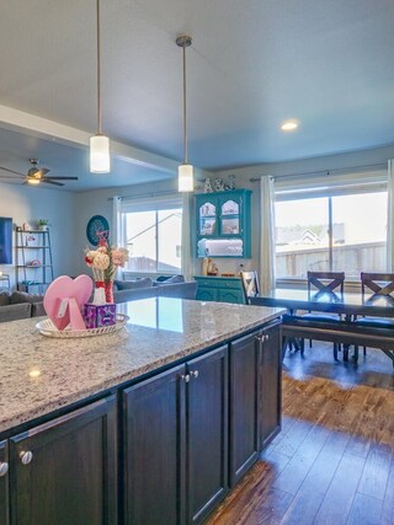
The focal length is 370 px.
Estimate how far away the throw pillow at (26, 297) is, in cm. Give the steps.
Endpoints: (10, 297), (43, 298)
True span ≈ 29.7 cm
Apparent span = √((43 − 10)² + (298 − 297)²) = 33 px
Distance from the camera = focal length × true span / apparent span = 370 × 29.7 / 33 = 333.0 cm
